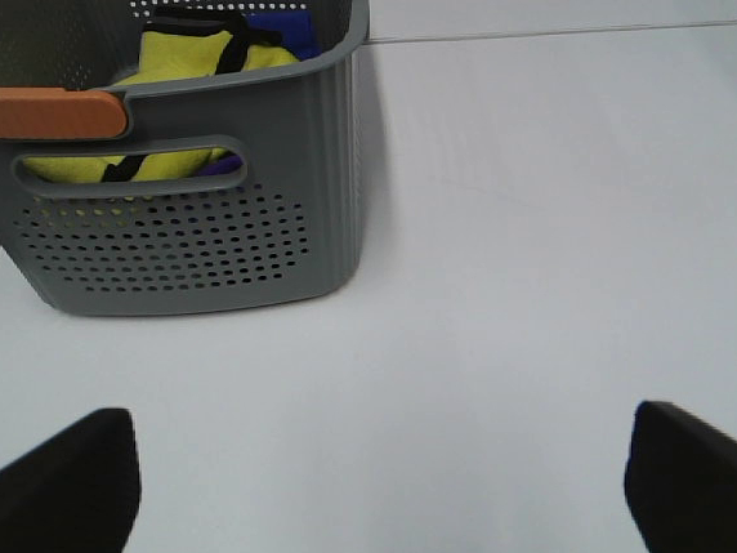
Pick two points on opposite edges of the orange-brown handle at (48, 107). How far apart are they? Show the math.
Real size ≈ 2.3 cm
Endpoints: (48, 140), (49, 88)
Apparent size = √((49 − 48)² + (140 − 88)²) = 52 px
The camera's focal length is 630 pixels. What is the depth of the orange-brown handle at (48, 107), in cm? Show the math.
Distance = focal length × real size / apparent size = 630 × 2.3 / 52 = 27.9 cm
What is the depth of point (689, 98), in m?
0.572
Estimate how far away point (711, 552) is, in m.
0.096
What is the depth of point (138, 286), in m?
0.400
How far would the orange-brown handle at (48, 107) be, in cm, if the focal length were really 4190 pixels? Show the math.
Distance = focal length × real size / apparent size = 4190 × 2.3 / 52 = 185.3 cm
